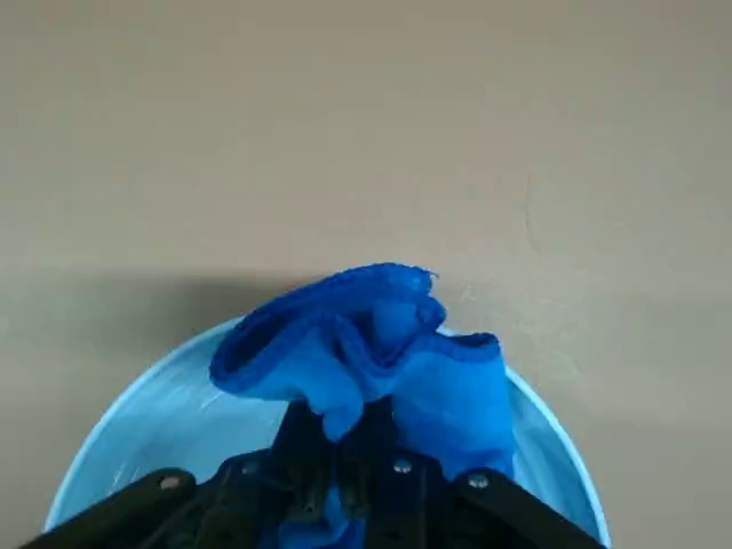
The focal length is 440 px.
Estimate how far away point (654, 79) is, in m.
0.190
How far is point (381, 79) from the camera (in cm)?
18.8
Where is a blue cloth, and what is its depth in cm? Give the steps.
Pixel: (349, 340)
Endpoints: (251, 314), (508, 397)
Span in the image = √((508 - 251)² + (397 - 314)²) = 270 px
True span ≈ 8.6 cm
Depth = focal length · true span / span in the image = 440 · 8.6 / 270 = 14.0 cm
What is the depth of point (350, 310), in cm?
13.7
